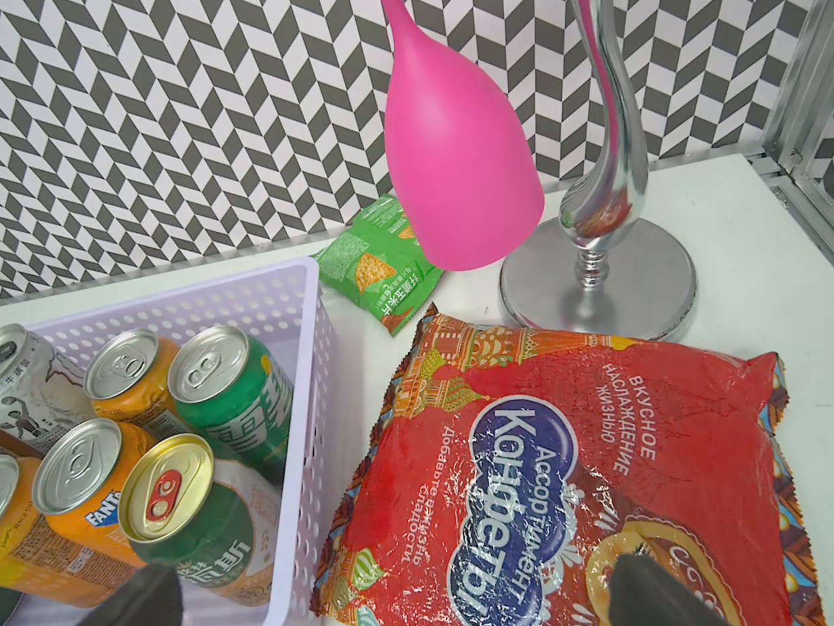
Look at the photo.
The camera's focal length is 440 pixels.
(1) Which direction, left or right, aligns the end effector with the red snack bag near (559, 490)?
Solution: Right.
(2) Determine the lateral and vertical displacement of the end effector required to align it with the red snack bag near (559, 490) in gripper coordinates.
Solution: Right: 102 mm / down: 99 mm.
